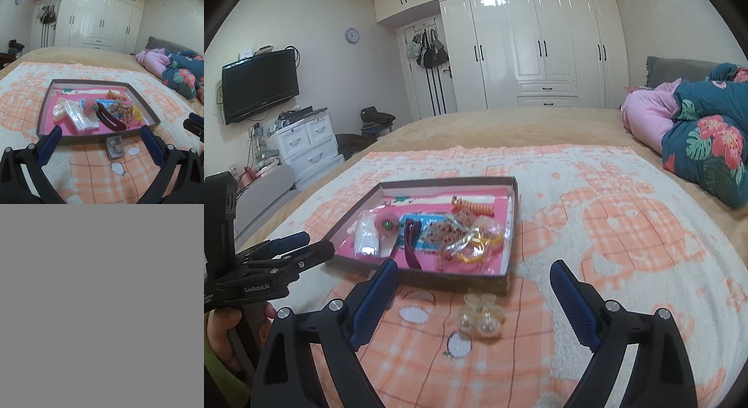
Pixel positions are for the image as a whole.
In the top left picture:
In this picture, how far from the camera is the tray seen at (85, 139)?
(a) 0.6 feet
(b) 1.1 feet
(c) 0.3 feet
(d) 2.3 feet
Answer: a
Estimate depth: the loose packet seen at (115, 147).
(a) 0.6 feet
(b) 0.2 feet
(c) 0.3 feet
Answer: a
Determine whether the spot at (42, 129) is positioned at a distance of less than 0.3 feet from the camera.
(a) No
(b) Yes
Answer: a
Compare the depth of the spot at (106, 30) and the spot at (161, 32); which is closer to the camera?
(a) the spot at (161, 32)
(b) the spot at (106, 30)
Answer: a
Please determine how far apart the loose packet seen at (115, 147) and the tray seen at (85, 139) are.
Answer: 0.2 feet.
